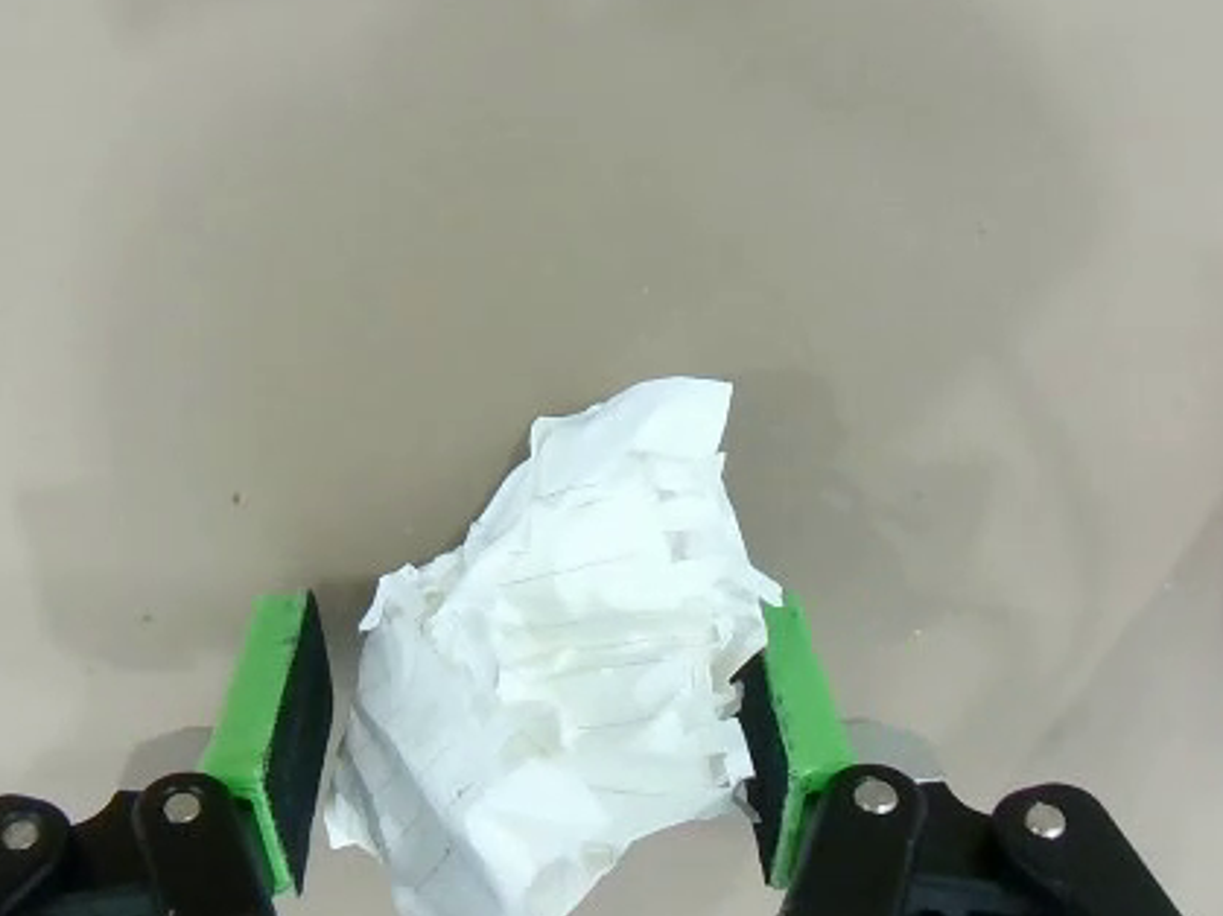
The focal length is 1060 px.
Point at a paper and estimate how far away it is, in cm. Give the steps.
Location: (544, 710)
Edges: (461, 549), (726, 809)
Size in the image = sqrt((726 - 461)^2 + (809 - 549)^2) = 371 px
Physical size ≈ 4.7 cm
Distance = focal length * physical size / size in the image = 1060 * 4.7 / 371 = 13.4 cm
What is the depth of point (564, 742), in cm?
12.4
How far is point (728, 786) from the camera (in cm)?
12.6
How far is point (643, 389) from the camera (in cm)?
13.7
